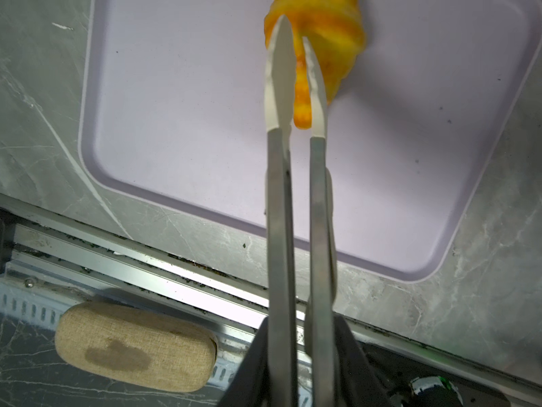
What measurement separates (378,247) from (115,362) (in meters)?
0.29

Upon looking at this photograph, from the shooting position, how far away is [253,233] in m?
0.25

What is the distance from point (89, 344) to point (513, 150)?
460mm

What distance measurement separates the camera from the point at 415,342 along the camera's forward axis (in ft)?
0.86

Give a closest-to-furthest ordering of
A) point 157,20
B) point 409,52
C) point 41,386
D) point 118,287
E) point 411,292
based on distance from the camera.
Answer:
1. point 409,52
2. point 157,20
3. point 411,292
4. point 118,287
5. point 41,386

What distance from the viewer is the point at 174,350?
253mm

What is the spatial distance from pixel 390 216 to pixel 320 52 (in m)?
0.16

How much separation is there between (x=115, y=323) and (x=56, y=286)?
0.10m

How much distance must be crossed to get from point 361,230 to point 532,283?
207 mm

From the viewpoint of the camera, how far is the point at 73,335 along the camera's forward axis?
10.30 inches

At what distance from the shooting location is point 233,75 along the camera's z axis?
217 millimetres

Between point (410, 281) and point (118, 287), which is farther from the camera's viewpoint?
point (118, 287)

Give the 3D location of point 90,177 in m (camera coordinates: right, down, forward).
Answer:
(-0.185, -0.026, 0.267)

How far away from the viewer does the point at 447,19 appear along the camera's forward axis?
0.589 ft

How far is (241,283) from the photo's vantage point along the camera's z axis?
10.92 inches

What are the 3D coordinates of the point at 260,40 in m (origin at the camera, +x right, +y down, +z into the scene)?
(-0.008, -0.139, 0.207)

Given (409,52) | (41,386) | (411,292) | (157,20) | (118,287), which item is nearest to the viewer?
(409,52)

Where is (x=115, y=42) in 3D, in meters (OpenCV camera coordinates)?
(-0.140, -0.138, 0.227)

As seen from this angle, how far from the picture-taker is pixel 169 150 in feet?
0.80

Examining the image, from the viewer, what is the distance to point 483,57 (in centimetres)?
18.1

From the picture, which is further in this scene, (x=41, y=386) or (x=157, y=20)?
(x=41, y=386)

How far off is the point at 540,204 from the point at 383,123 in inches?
7.44
